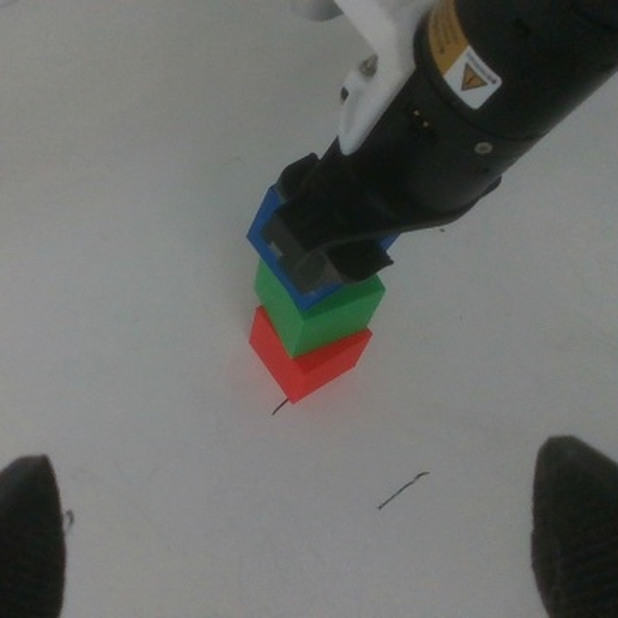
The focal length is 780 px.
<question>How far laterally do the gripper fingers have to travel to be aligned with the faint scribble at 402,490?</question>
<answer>right: 2.8 in</answer>
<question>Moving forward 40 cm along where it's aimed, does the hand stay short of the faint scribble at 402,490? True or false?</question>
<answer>false</answer>
